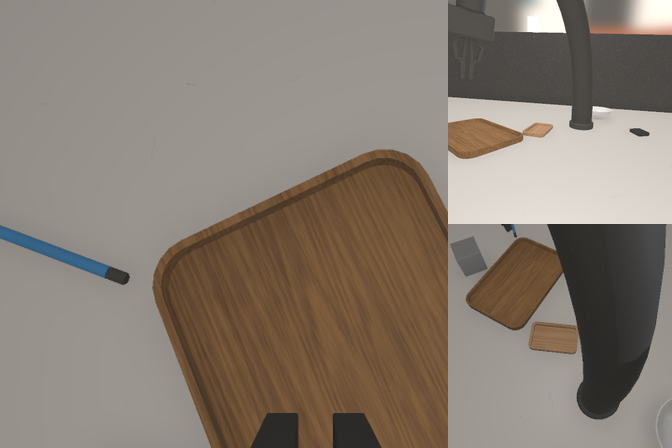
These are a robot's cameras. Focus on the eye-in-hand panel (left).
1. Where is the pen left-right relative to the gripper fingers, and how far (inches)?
left 6.6
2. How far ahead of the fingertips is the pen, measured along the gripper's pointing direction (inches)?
7.5
